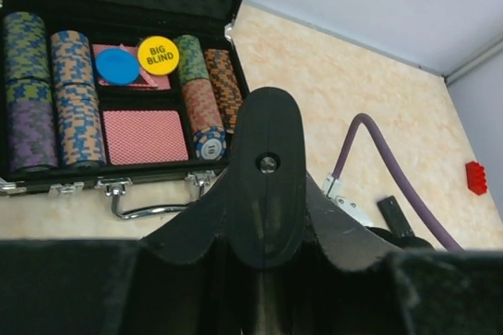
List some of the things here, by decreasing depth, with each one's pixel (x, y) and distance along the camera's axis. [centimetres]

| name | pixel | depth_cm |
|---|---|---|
| red plastic block | [475, 173] | 80.5 |
| poker chip | [229, 99] | 51.8 |
| poker chip | [192, 65] | 50.7 |
| yellow big blind button | [158, 55] | 49.9 |
| poker chip | [203, 114] | 47.8 |
| blue round button | [117, 66] | 47.0 |

